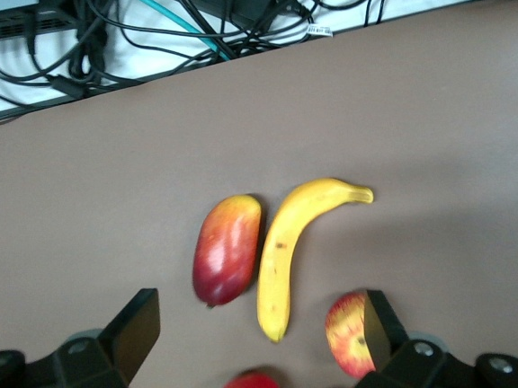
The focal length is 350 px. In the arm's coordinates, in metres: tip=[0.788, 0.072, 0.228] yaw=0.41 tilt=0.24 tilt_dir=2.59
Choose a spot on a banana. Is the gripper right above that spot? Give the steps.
Banana: at (290, 254)
Where the gripper would land: (303, 253)
Offset right in the picture ~ -0.011 m
Offset up in the picture ~ 0.002 m
Picture right, in the arm's axes = (cos(yaw), sin(yaw)) = (cos(0.41), sin(0.41)) = (0.917, 0.399)
Picture up, in the arm's axes = (-sin(yaw), cos(yaw)) = (-0.399, 0.917)
Move = offset right * picture right + offset up * picture up = -0.011 * (0.917, 0.399) + 0.002 * (-0.399, 0.917) = (-0.011, -0.003) m
New position = tip + move = (0.788, 0.072) + (-0.011, -0.003) = (0.777, 0.069) m
Distance to move = sqrt((-0.011)**2 + (-0.003)**2) = 0.011 m
Lined up (within 0.02 m)? 0.011 < 0.02, so yes
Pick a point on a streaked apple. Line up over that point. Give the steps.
Streaked apple: at (352, 335)
Where the gripper would land: (303, 253)
Offset right in the picture ~ 0.048 m
Offset up in the picture ~ -0.069 m
Picture right, in the arm's axes = (cos(yaw), sin(yaw)) = (cos(0.41), sin(0.41)) = (0.917, 0.399)
Picture up, in the arm's axes = (-sin(yaw), cos(yaw)) = (-0.399, 0.917)
Move = offset right * picture right + offset up * picture up = 0.048 * (0.917, 0.399) + (-0.069) * (-0.399, 0.917) = (0.072, -0.044) m
New position = tip + move = (0.788, 0.072) + (0.072, -0.044) = (0.860, 0.028) m
Distance to move = sqrt(0.072**2 + (-0.044)**2) = 0.084 m
Already lined up (within 0.02 m)? 0.084 >= 0.02, so no
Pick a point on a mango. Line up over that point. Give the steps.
Mango: at (227, 248)
Where the gripper would land: (303, 253)
Offset right in the picture ~ -0.072 m
Offset up in the picture ~ 0.010 m
Picture right, in the arm's axes = (cos(yaw), sin(yaw)) = (cos(0.41), sin(0.41)) = (0.917, 0.399)
Picture up, in the arm's axes = (-sin(yaw), cos(yaw)) = (-0.399, 0.917)
Move = offset right * picture right + offset up * picture up = -0.072 * (0.917, 0.399) + 0.010 * (-0.399, 0.917) = (-0.070, -0.020) m
New position = tip + move = (0.788, 0.072) + (-0.070, -0.020) = (0.718, 0.052) m
Distance to move = sqrt((-0.070)**2 + (-0.020)**2) = 0.073 m
Already lined up (within 0.02 m)? 0.073 >= 0.02, so no
